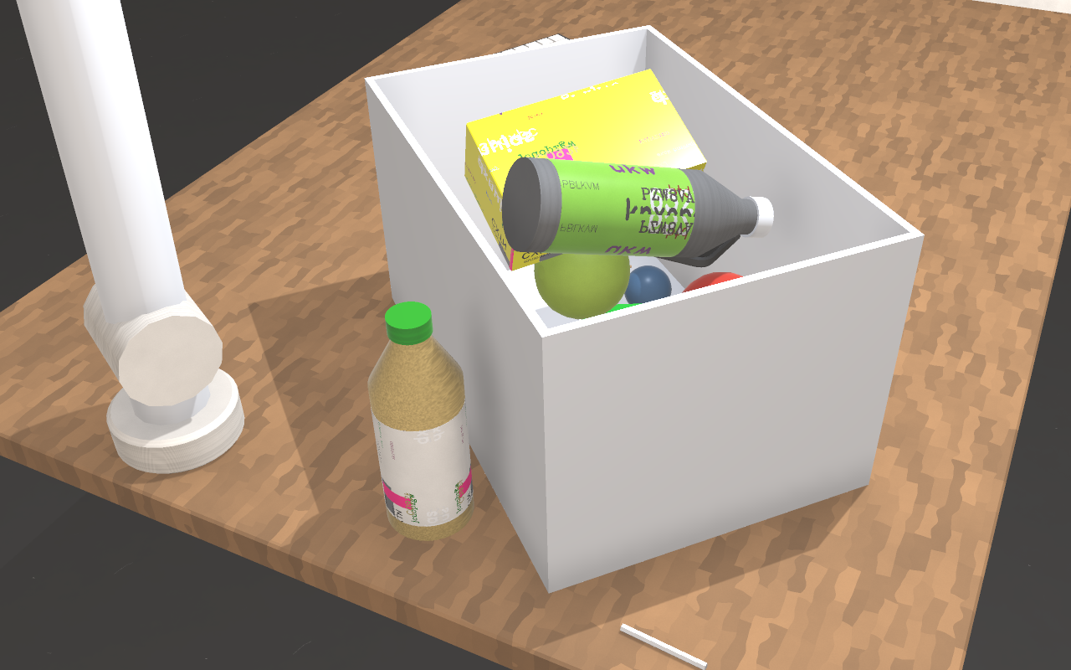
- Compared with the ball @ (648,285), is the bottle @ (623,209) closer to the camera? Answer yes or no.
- Yes
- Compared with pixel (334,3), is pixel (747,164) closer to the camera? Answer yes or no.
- Yes
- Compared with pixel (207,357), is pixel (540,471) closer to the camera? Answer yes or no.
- Yes
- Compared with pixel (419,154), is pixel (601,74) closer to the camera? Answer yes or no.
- No
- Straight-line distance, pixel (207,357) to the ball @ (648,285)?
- 380 millimeters
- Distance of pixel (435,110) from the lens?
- 934 millimeters
